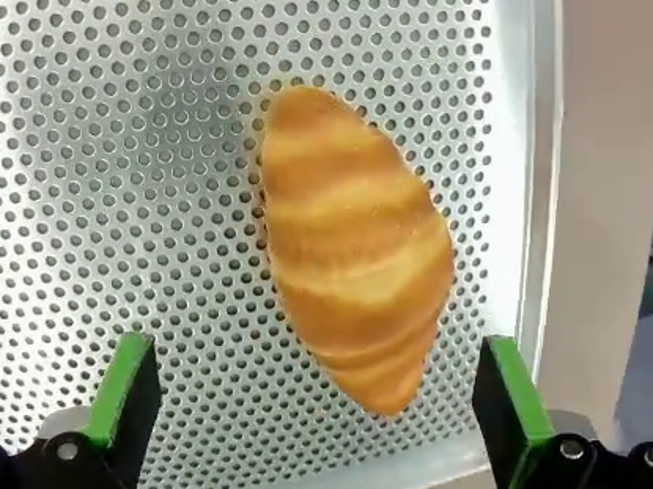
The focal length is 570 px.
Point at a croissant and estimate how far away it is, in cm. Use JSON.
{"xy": [351, 246], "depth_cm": 18.6}
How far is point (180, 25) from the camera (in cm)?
19.6
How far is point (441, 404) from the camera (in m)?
0.278
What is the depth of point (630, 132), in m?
0.258
